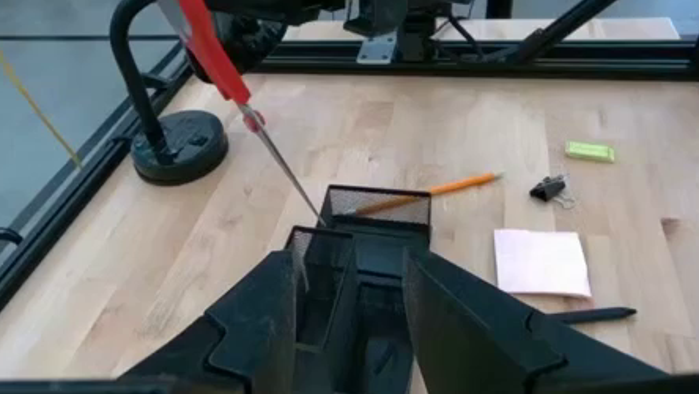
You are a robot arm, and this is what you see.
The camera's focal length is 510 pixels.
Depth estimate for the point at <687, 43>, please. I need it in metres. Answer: Around 0.70 metres
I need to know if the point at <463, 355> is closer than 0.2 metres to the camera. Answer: Yes
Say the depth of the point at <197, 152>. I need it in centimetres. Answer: Around 62 centimetres
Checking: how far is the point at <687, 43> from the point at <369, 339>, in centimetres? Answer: Around 59 centimetres
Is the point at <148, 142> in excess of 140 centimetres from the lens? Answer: No
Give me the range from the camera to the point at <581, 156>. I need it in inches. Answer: Around 23 inches
